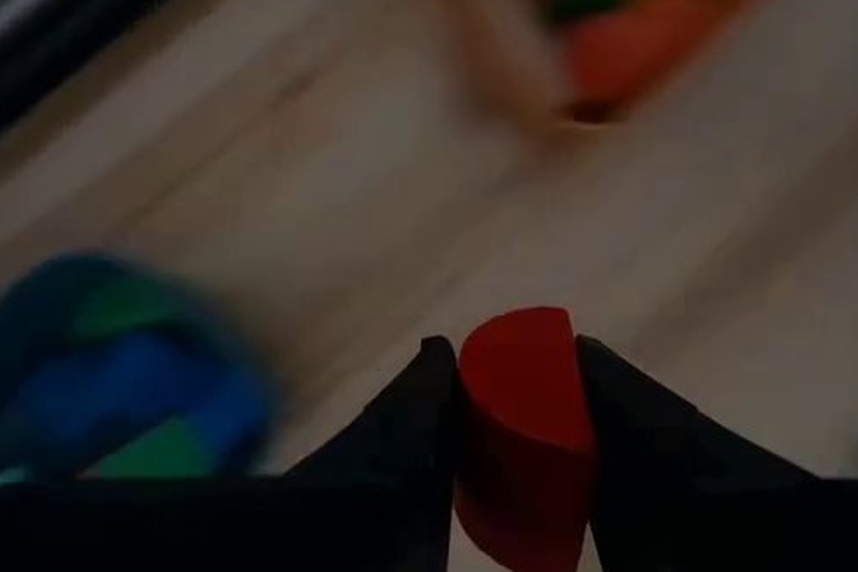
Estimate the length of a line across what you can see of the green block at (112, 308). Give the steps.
Real span ≈ 3.3 cm
Opposite edges: (77, 317), (167, 294)
Apparent span = √((167 - 77)² + (317 - 294)²) = 93 px
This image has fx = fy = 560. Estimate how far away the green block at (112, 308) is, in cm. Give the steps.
Distance = focal length · real span / apparent span = 560 · 3.3 / 93 = 19.9 cm
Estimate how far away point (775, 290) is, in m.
0.261
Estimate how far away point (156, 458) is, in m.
0.216
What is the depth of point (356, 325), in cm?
24.9
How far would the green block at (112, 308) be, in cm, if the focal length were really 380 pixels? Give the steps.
Distance = focal length · real span / apparent span = 380 · 3.3 / 93 = 13.5 cm
